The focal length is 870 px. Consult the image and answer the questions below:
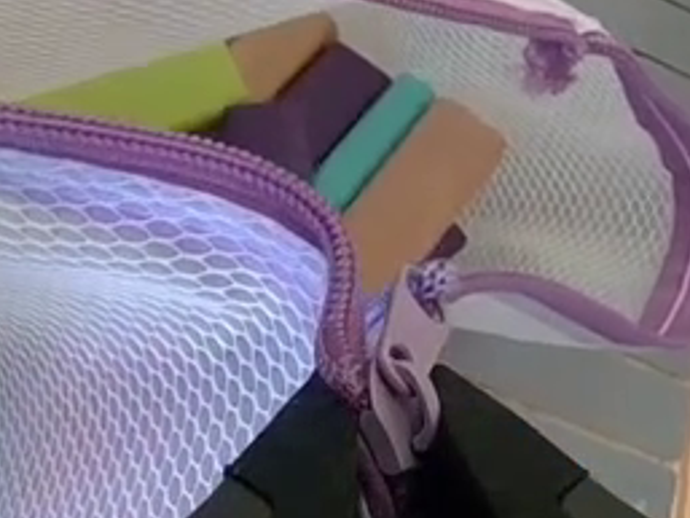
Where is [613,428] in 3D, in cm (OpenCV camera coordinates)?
(9.9, 6.3, 33.1)

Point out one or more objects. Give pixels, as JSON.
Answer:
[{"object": "white mesh bag", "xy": [89, 304]}]

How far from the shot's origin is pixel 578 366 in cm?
33.4

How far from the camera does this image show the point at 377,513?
0.307 ft

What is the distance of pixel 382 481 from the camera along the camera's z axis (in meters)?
0.092

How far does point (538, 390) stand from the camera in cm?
32.6

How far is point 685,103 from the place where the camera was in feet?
1.255

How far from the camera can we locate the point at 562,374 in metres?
0.331

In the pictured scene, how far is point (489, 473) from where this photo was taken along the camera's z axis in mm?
76

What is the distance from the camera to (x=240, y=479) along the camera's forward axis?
0.240 feet
